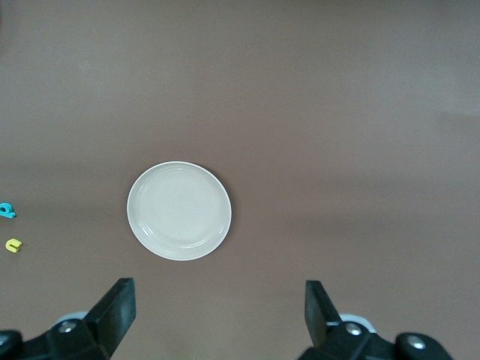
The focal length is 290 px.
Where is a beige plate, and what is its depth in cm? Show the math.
Position in the image: (178, 211)
Edge pixels: (127, 211), (231, 211)
Span in the image = 231 - 127 = 104 px
Actual span ≈ 20.0 cm
Depth = focal length · actual span / span in the image = 290 · 20.0 / 104 = 55.8 cm
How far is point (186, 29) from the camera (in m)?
0.502
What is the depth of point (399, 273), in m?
0.605
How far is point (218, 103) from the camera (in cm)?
53.0
